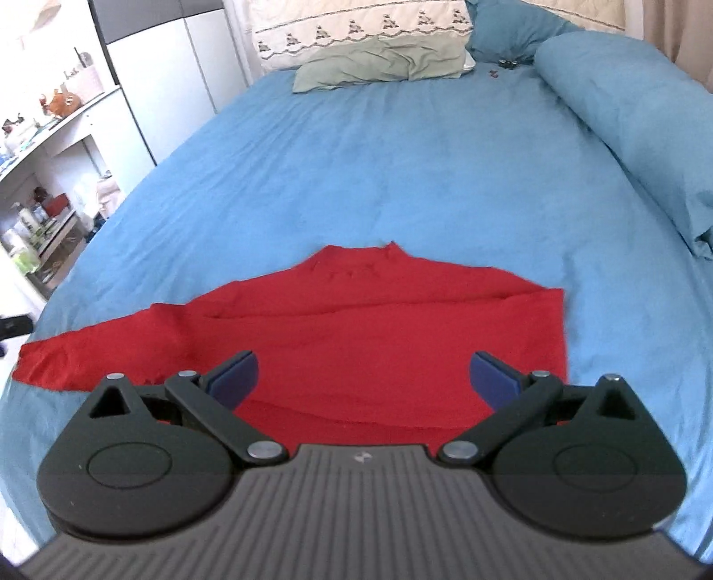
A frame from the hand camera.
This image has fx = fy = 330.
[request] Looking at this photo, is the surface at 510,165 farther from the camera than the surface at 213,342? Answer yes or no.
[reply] Yes.
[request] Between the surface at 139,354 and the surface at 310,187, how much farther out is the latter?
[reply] ~24.7 centimeters.
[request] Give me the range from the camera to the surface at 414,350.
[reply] ~35.4 centimeters.
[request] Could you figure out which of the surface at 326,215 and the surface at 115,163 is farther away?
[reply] The surface at 115,163.
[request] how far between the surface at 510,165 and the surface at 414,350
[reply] ~45.9 centimeters.
